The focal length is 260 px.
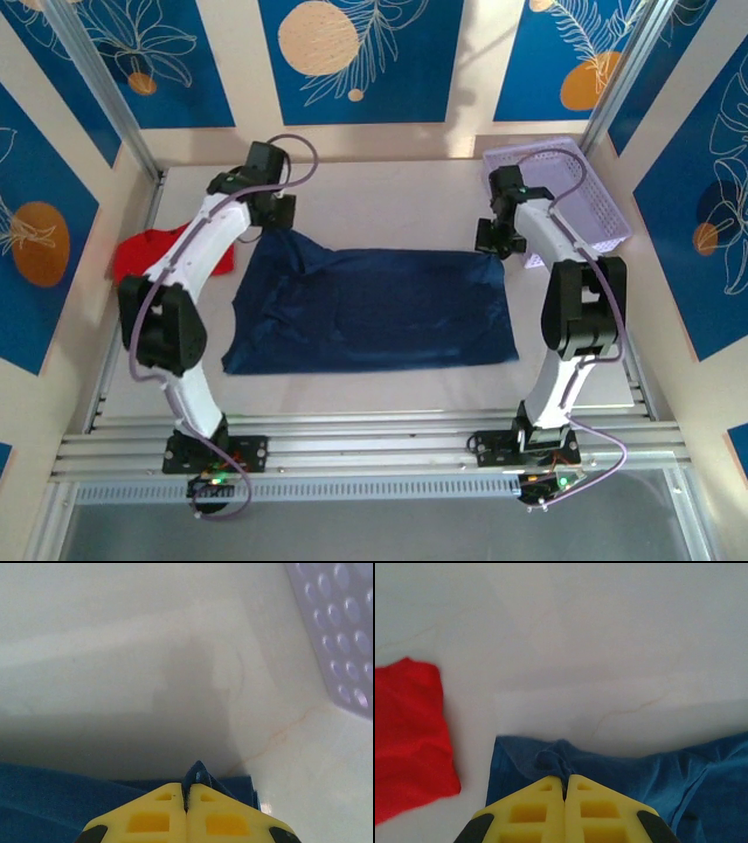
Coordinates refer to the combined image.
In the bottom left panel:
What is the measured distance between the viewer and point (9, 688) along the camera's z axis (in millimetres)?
170

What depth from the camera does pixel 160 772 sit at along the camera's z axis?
178mm

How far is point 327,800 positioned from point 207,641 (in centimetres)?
13.9

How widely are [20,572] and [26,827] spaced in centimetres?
16.7

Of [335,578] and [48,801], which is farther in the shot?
[48,801]

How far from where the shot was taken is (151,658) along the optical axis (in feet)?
0.541

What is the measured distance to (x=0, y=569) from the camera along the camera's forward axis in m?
0.158

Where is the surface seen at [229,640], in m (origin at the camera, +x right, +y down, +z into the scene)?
(0.027, -0.039, 0.162)

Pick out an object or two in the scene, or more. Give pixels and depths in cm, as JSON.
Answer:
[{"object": "navy t-shirt", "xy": [198, 774], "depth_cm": 10.7}]

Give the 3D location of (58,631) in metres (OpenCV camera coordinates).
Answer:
(-0.082, -0.046, 0.163)

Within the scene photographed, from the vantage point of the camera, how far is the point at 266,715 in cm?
17.0

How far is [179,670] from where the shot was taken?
16.6 cm

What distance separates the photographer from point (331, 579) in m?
0.122

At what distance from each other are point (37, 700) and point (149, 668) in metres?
0.079

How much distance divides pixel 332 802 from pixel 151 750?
13.3cm

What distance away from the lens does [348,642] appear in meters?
0.124

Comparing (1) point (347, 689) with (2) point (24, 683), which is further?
(2) point (24, 683)
